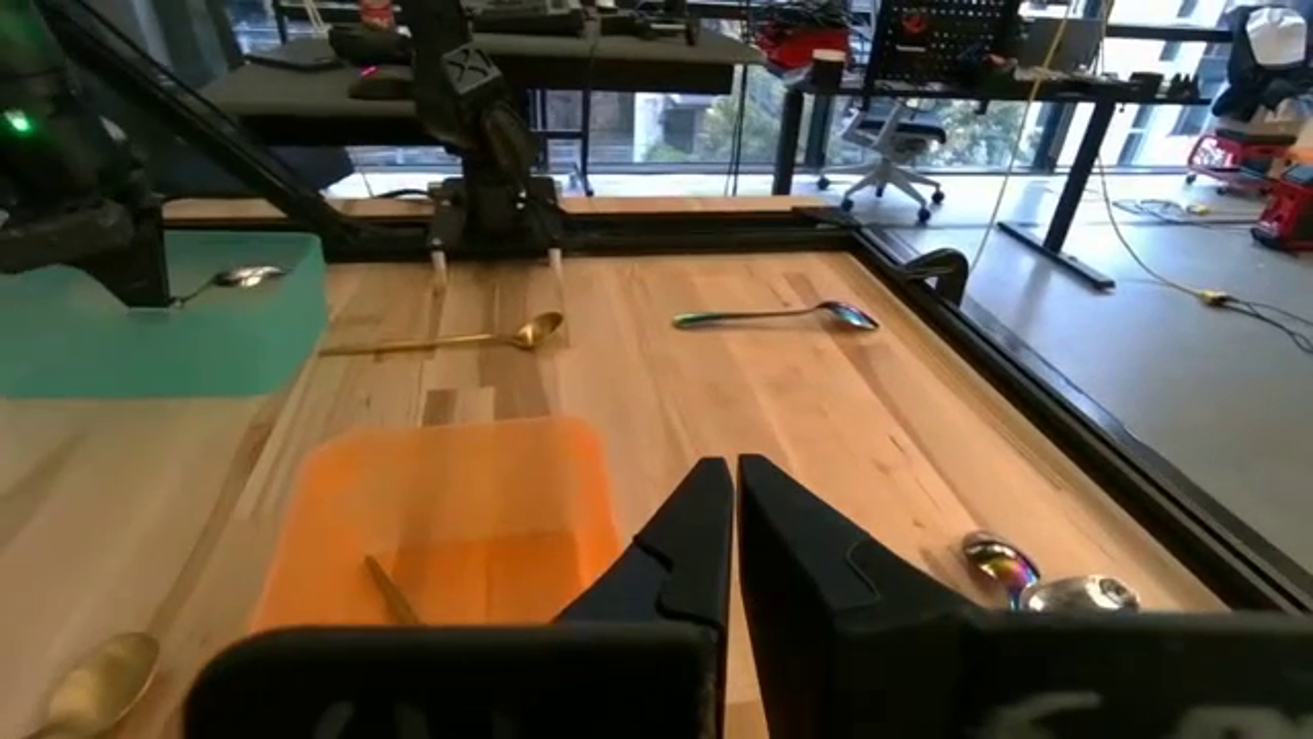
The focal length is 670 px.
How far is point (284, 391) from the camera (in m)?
0.439
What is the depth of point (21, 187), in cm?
35.1
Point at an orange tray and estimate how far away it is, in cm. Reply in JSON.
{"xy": [472, 503], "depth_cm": 32.9}
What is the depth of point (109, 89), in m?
0.539
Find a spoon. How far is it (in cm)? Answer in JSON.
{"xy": [850, 315], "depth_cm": 56.4}
